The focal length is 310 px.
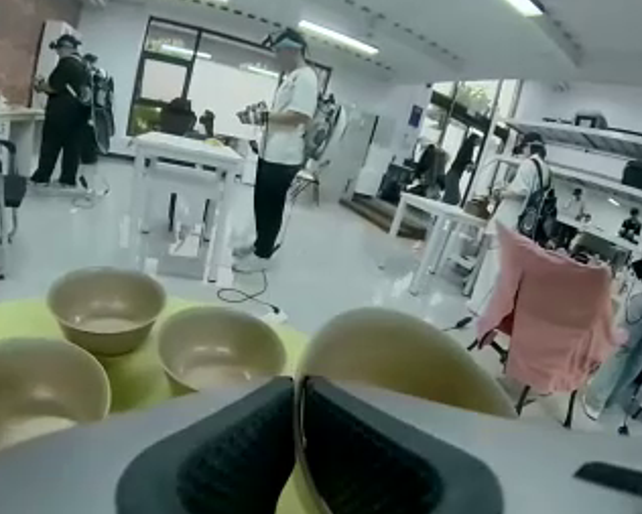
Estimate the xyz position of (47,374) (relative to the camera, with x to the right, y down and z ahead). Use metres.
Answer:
(-0.203, 0.095, 0.179)

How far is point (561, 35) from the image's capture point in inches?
91.22

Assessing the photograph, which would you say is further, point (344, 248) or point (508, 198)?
point (344, 248)

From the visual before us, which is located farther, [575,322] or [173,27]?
[173,27]

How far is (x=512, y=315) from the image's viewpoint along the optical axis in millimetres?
1310

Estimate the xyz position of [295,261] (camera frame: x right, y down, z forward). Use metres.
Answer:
(-0.208, 0.035, 2.540)

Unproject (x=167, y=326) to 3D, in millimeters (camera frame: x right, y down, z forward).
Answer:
(-138, 65, 259)

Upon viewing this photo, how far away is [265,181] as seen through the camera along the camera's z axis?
195.2 centimetres

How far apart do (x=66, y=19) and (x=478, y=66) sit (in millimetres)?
6326

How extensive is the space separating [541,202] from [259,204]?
6.882ft

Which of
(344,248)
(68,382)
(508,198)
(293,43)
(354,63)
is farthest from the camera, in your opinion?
(354,63)

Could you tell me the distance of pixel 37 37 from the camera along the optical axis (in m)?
2.357

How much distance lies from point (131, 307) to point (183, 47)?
532.2 centimetres

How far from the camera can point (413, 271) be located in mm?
3167

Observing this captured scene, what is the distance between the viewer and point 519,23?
8.107 ft

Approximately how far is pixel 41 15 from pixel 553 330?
220.06 inches

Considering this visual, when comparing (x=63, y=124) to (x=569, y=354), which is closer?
(x=569, y=354)

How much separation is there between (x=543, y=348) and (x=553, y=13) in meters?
3.161

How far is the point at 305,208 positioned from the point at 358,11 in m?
2.847

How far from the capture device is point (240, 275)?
6.621 ft

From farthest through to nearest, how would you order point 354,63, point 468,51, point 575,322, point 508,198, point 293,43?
1. point 354,63
2. point 468,51
3. point 508,198
4. point 293,43
5. point 575,322

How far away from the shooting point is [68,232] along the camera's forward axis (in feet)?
5.944

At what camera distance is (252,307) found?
170.6 cm
